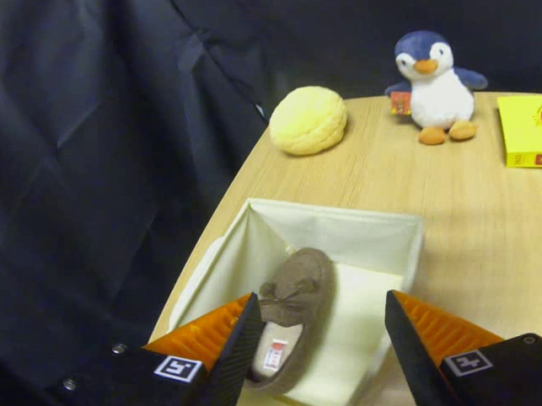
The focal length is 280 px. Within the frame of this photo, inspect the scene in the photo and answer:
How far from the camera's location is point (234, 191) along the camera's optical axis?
595 millimetres

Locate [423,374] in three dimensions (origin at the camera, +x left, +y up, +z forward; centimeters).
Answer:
(-5.1, -7.5, 7.1)

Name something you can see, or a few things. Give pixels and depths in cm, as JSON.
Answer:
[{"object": "yellow round cushion", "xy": [308, 119], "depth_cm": 47.9}, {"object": "cream fabric storage box", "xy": [356, 230], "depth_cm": 25.0}, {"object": "table", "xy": [491, 226], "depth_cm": 29.0}, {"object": "plush penguin", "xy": [436, 87], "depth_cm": 35.6}]

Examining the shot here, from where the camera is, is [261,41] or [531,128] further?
[261,41]

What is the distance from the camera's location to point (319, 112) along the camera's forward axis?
0.474 m

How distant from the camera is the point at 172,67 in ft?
2.509

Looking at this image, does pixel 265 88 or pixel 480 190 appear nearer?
pixel 480 190

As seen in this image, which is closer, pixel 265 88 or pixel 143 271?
pixel 143 271

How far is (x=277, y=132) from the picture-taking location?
51.7cm

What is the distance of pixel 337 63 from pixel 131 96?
63.0cm

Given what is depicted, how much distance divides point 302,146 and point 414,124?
23.2 centimetres

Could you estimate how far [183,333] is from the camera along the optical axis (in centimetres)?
10.8

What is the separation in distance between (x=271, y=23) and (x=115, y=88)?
20.08 inches

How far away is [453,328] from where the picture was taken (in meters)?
0.086

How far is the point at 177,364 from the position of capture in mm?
77

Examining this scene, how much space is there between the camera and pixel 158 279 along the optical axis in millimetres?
808

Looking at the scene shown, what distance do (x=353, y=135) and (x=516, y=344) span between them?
0.543 meters

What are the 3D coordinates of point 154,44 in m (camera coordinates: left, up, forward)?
(0.405, 0.562, 0.693)
